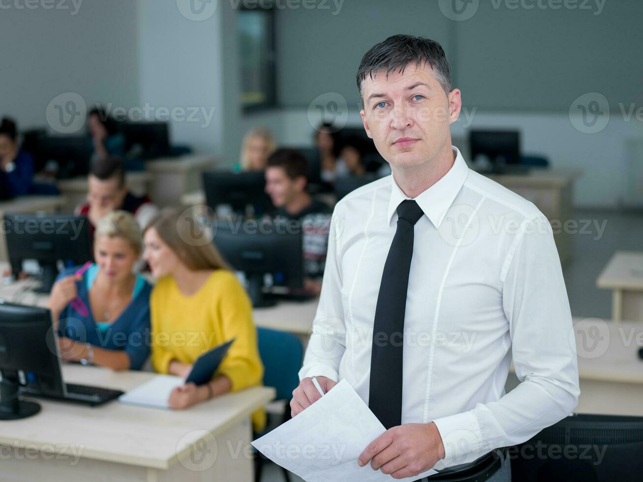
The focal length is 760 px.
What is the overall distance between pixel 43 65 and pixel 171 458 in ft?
21.2

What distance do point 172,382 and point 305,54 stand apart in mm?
8390

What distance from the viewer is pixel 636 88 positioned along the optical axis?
900 cm

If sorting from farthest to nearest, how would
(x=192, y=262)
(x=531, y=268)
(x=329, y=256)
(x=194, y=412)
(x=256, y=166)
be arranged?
(x=256, y=166), (x=192, y=262), (x=194, y=412), (x=329, y=256), (x=531, y=268)

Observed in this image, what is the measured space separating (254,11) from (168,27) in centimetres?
180

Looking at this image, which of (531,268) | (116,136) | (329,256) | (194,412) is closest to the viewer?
(531,268)

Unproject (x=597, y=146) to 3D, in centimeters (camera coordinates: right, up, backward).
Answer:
(341, 117, -934)

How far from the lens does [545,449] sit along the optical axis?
156 cm

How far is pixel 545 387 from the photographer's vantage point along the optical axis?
4.25ft

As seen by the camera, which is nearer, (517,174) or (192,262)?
(192,262)

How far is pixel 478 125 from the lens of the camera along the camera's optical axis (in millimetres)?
9820

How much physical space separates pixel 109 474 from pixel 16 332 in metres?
0.55

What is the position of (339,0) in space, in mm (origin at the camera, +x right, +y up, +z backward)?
(238, 3232, -10156)

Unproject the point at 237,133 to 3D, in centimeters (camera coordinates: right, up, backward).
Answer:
(-102, 132, -920)

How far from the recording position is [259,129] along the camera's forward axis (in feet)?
20.9

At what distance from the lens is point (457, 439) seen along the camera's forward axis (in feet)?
4.29

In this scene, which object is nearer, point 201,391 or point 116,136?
point 201,391

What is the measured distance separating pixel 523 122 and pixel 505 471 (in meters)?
8.67

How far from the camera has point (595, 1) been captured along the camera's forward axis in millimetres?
8953

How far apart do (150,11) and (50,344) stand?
715 cm

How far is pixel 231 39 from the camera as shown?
885 cm

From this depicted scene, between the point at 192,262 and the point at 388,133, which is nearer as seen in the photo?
the point at 388,133

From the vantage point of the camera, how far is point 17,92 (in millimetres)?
7305
